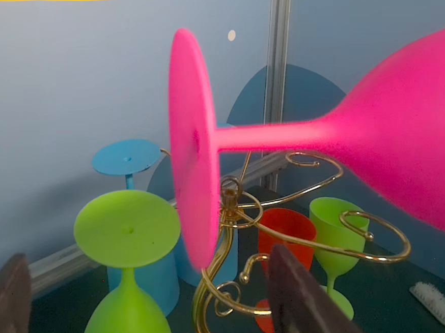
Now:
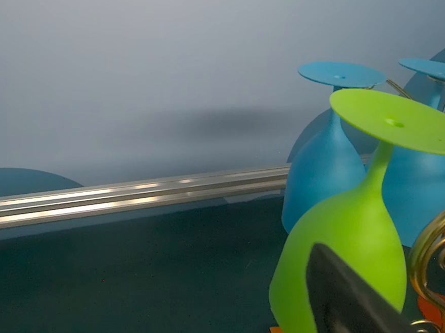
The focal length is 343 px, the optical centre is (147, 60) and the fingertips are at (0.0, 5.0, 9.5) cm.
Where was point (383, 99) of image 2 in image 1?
[124, 201]
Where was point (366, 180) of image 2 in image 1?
[123, 281]
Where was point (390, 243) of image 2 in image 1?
[152, 323]
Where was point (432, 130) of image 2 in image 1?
[152, 232]
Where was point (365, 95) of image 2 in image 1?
[108, 203]
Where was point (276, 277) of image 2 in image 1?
out of view
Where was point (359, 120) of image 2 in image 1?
[90, 242]
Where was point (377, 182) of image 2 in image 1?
[130, 280]
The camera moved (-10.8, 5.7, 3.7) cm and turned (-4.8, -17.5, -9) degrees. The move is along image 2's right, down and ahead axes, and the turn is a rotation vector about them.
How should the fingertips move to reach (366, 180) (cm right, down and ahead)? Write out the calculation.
In image 1: (123, 281)
Lens distortion: small
With the camera's turn undone = (123, 281) rotated by (4.8, 17.5, 9) degrees = (196, 246)
Parallax in x = 196 − 366 = -170 px
Pixels from centre = 196 − 147 = 49 px
Depth = (focal length × move right − pixels from centre × move ahead) / parallax = (343 × (-10.8) − 49 × 3.7) / (-170) = (-3704.4 − 181.3) / (-170) = -3885.7 / (-170) = 22.9 cm
Right of the camera ≈ 14.7 cm
Down from the camera ≈ 7.4 cm
From the fingertips = (right, down, depth) − fingertips = (14.7, 7.4, 22.9) − (0.0, 5.0, 9.5) = (14.7, 2.4, 13.4) cm
If I closed now, would that point be between the fingertips? no
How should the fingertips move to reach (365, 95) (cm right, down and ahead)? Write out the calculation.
In image 1: (108, 203)
Lens distortion: small
With the camera's turn undone = (108, 203) rotated by (4.8, 17.5, 9) degrees = (194, 171)
Parallax in x = 194 − 365 = -171 px
Pixels from centre = 194 − 147 = 47 px
Depth = (focal length × move right − pixels from centre × move ahead) / parallax = (343 × (-10.8) − 47 × 3.7) / (-171) = (-3704.4 − 173.9) / (-171) = -3878.3 / (-171) = 22.7 cm
Right of the camera ≈ 14.5 cm
Down from the camera ≈ 2.1 cm
From the fingertips = (right, down, depth) − fingertips = (14.5, 2.1, 22.7) − (0.0, 5.0, 9.5) = (14.5, -2.9, 13.2) cm
If I closed now, would that point be between the fingertips? no
